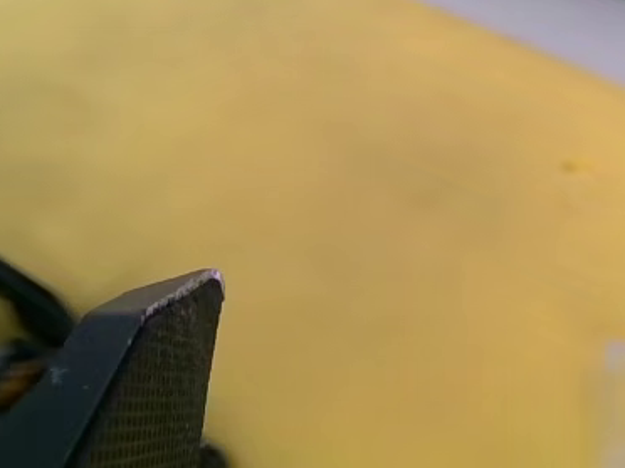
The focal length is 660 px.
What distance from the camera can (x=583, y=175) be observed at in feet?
1.02

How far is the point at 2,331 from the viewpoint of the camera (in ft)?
0.92

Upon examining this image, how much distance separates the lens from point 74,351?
0.07 m

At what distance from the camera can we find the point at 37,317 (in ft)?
0.88

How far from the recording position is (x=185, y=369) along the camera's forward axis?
0.09 m

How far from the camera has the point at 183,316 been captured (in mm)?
89

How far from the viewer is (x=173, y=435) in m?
0.08

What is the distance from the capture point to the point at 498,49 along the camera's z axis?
1.259ft
